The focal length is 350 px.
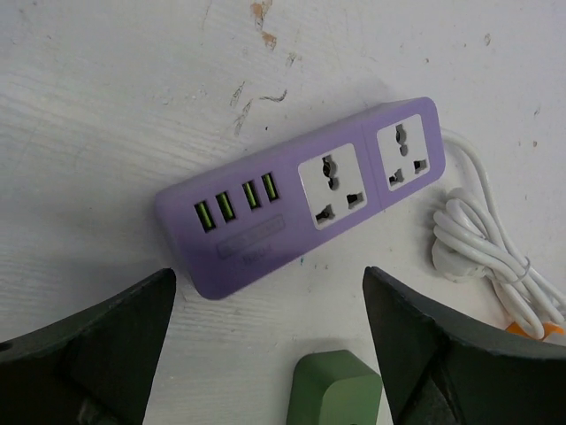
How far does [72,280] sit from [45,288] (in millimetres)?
10

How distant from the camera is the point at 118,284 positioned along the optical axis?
0.155 m

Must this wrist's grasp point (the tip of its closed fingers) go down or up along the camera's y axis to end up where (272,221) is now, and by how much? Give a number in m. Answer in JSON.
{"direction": "up", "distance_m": 0.022}

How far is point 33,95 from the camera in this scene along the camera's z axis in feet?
0.432

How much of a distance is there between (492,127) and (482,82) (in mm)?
36

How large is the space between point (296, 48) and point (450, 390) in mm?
169

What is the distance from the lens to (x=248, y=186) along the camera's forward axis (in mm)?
148

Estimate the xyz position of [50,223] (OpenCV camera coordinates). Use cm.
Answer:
(-9.7, 0.3, 14.0)

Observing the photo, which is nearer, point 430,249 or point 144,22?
point 144,22

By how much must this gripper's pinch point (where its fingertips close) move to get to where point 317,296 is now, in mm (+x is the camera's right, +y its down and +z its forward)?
(26, 24, 61)

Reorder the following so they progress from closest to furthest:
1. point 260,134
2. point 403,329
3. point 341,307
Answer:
point 403,329 < point 260,134 < point 341,307

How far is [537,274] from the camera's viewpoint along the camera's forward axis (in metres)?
0.264

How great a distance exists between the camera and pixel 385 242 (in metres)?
0.230

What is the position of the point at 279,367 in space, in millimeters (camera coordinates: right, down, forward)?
(-5, 89, 202)

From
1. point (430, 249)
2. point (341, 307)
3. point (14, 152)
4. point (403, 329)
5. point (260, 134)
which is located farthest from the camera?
point (430, 249)

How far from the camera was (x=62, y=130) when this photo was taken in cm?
13.8

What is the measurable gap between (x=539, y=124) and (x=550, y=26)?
0.080 metres

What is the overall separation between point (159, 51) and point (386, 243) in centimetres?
17.2

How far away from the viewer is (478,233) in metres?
0.228

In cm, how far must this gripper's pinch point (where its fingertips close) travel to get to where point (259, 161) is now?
4.8

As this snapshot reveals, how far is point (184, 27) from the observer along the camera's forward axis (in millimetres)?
154

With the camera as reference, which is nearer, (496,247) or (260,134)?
(260,134)

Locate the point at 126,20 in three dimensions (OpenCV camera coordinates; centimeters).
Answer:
(-6.8, -8.2, 14.3)

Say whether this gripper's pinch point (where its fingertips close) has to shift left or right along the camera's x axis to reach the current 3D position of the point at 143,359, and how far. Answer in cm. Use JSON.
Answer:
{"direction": "left", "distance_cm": 3.9}

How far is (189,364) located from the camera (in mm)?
176
